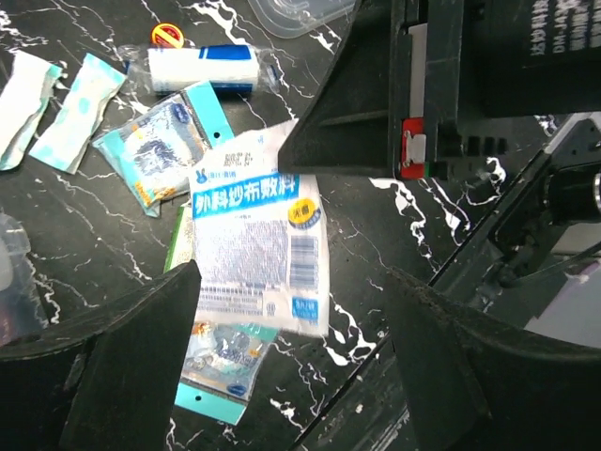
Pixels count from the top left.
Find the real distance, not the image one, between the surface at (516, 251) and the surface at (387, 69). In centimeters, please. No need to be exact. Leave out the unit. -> 33
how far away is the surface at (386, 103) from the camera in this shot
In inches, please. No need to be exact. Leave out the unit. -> 6
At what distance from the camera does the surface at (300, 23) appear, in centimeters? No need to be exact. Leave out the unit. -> 33
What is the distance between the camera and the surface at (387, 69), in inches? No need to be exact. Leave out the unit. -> 6
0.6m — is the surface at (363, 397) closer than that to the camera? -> Yes
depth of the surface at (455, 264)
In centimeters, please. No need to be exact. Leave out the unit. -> 37
